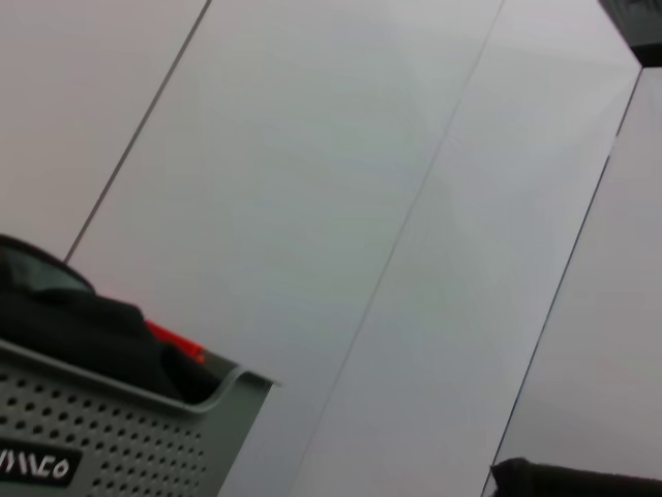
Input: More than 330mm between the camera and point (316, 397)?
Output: yes
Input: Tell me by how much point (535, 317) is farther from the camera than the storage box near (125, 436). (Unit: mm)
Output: 707mm
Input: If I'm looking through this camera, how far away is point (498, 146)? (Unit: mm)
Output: 984mm
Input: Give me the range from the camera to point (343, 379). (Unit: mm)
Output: 839mm
